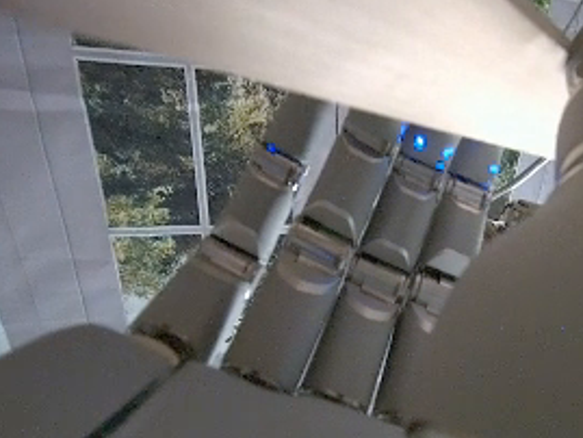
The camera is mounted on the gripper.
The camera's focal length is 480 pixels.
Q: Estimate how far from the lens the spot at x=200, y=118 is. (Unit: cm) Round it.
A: 63 cm
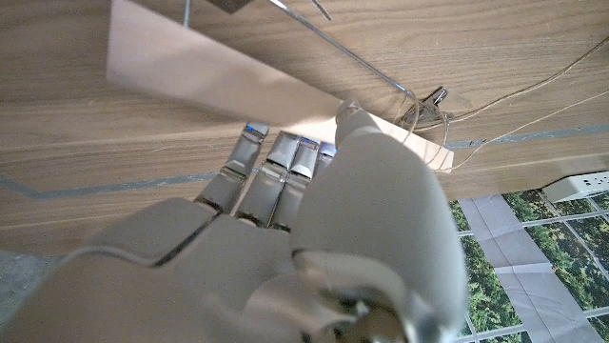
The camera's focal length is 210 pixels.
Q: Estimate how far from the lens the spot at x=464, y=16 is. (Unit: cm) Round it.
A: 18 cm
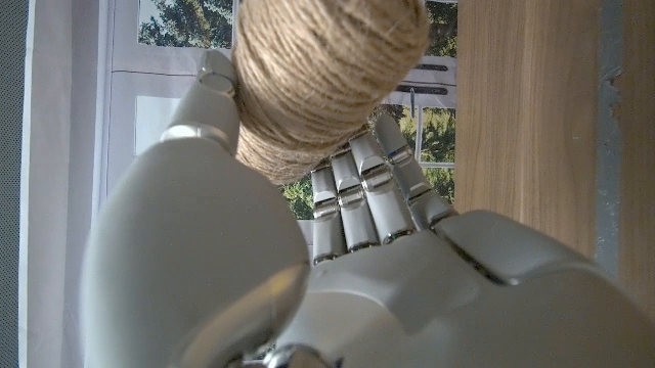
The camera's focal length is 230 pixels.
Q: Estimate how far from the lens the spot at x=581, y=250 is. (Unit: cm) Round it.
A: 26 cm
